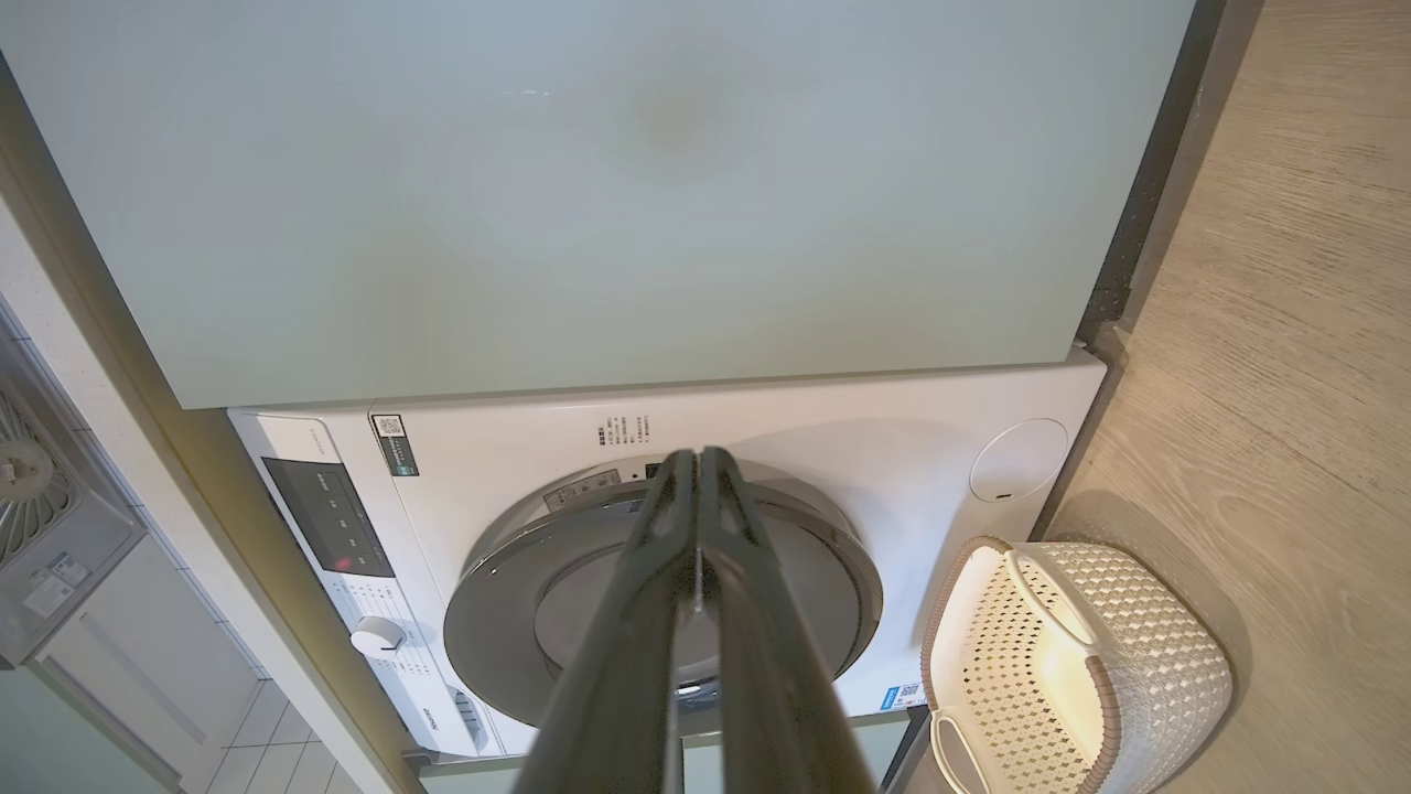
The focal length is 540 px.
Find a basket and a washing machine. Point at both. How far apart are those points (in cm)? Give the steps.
Basket: pixel (1124, 671), depth ~ 39.2 cm
Washing machine: pixel (458, 500), depth ~ 49.5 cm
Offset in the image plane ~ 55.9 cm
Depth offset = 49.5 - 39.2 = 10.3 cm
Straight-line distance = sqrt(offset in the image plane**2 + depth offset**2) = sqrt(55.9**2 + 10.3**2) = 56.8 cm
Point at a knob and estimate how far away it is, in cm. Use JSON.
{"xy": [379, 635], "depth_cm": 58.2}
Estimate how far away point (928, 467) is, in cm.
54.4
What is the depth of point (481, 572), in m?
0.495
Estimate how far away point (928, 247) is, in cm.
42.1
